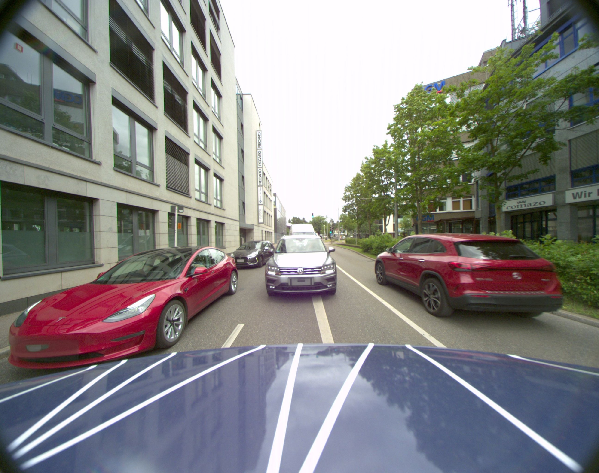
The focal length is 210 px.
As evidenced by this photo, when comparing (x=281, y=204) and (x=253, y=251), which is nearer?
(x=253, y=251)

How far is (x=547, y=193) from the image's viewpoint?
13.2m

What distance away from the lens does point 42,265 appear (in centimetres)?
515

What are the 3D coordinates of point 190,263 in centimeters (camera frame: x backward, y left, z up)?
(-420, 220, -49)

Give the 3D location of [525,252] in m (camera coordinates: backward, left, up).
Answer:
(-2.72, -2.91, -0.17)

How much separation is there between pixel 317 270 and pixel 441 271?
2.48 metres

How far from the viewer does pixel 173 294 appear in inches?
133

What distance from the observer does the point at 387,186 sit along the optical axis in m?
25.7

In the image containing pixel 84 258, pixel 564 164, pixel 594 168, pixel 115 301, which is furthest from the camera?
pixel 564 164

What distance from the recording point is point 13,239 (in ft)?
15.2

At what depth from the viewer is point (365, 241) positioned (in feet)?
59.0

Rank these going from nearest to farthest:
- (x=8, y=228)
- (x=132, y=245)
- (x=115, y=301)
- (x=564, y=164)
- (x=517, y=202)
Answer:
(x=115, y=301) < (x=8, y=228) < (x=132, y=245) < (x=564, y=164) < (x=517, y=202)

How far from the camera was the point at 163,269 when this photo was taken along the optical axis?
4695mm

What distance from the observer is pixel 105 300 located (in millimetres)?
3126

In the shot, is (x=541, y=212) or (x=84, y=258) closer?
(x=84, y=258)

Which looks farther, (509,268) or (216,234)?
(216,234)

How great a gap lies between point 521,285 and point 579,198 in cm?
1564

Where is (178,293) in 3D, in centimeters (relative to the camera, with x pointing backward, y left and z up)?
(-348, 202, -90)

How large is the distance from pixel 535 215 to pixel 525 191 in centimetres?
769

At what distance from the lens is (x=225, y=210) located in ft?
56.1

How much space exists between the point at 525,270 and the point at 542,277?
0.20m

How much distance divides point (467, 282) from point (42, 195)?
9.21 m

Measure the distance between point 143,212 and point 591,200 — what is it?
71.0ft
